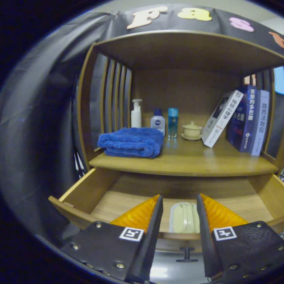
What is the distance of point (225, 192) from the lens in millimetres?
301

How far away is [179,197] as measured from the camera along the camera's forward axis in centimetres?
32.7

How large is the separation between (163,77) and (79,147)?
0.66 m

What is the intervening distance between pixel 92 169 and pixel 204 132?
436mm

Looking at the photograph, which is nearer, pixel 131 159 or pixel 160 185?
pixel 131 159

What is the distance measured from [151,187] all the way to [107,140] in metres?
0.21

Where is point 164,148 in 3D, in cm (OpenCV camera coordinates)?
(7.3, 2.6, 42.2)

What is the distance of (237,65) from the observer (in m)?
0.30

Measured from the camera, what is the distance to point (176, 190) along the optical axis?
1.178ft

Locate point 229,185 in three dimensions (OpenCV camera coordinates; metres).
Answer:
(0.275, 0.167, 0.328)

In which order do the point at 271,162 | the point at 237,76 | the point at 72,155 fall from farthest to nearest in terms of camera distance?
the point at 72,155 → the point at 237,76 → the point at 271,162

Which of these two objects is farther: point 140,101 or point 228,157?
point 140,101

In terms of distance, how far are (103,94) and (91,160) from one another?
0.23 meters

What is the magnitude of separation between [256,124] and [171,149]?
11.71 inches

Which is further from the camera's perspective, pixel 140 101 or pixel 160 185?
pixel 140 101

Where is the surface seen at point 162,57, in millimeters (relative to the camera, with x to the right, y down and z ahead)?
(44, -357, 378)

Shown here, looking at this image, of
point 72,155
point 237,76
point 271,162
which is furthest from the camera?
point 72,155

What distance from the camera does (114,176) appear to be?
16.94 inches

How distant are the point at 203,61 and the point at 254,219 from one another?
2.031 feet

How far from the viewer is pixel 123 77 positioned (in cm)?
47.7

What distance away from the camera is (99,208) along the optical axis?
1.013 feet

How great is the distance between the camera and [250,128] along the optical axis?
11.91 inches

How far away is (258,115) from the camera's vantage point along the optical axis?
26.4cm
